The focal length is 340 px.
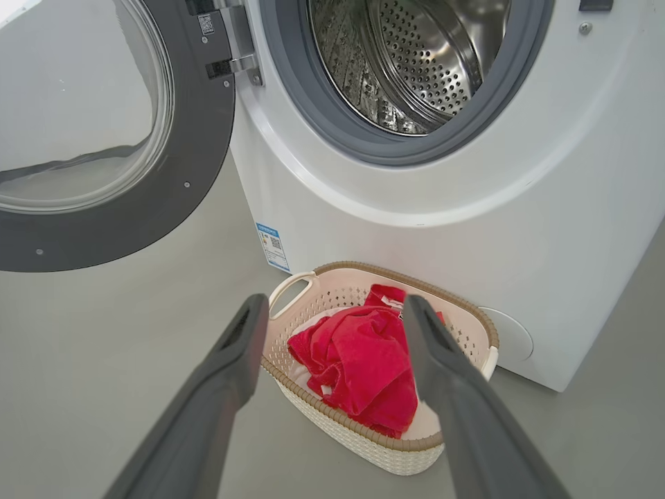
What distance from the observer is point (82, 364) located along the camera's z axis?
63.4 cm

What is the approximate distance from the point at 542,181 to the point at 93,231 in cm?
53.3

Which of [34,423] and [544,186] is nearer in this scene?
[544,186]

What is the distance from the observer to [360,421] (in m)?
0.427

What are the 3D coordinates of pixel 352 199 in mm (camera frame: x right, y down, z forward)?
(30, -74, 524)

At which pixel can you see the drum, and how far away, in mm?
[415,62], 724 mm

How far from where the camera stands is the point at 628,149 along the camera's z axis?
0.282 m

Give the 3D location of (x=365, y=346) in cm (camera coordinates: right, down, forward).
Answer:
(4.0, 11.7, 40.8)

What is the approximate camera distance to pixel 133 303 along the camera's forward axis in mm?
767

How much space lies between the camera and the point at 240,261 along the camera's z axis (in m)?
0.847

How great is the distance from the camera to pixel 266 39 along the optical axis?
0.469 meters

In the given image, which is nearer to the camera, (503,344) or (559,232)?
(559,232)

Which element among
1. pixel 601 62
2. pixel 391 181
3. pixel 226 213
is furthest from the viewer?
pixel 226 213

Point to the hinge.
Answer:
(242, 48)

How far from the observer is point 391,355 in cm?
40.2

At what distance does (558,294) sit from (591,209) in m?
0.109

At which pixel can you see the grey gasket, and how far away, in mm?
[318,109], 489 mm

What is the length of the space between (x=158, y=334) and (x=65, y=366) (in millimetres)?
185

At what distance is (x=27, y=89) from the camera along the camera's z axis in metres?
0.369

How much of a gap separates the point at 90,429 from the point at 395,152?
63.2cm
